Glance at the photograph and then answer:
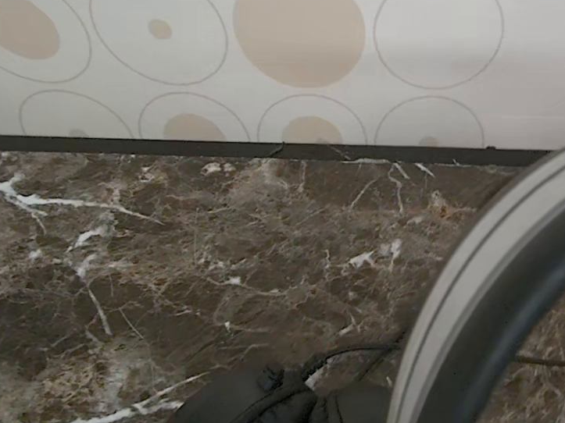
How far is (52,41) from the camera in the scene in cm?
47.2

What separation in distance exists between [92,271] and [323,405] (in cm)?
24.1

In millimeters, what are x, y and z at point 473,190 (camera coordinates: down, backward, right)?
(-16, -424, 163)

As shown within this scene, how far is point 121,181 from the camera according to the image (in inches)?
19.24

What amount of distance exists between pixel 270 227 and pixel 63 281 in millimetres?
156

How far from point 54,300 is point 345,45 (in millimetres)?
284

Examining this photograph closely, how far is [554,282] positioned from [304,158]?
42.0 cm

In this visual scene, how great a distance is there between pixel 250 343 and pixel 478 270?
1.079 feet

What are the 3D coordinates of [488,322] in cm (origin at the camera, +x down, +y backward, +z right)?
(1.3, -6.2, 2.6)

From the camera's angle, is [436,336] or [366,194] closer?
[436,336]

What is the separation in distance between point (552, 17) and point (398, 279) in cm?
22.4

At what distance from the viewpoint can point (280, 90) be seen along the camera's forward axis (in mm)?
471

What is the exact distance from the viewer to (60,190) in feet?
1.623

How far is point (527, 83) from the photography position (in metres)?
0.415

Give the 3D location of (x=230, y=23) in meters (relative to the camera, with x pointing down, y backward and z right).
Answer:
(-0.140, -0.426, -0.037)

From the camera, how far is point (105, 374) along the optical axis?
39.6cm

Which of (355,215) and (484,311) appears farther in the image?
(355,215)

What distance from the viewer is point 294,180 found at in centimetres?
46.0

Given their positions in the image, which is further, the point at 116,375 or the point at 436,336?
the point at 116,375

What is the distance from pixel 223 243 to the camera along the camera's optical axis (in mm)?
438

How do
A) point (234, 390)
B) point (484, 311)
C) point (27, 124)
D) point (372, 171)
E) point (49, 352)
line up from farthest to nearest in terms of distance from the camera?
point (27, 124) > point (372, 171) > point (49, 352) > point (234, 390) > point (484, 311)

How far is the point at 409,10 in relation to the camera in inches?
15.19

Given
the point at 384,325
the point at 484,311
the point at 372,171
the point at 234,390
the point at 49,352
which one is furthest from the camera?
the point at 372,171
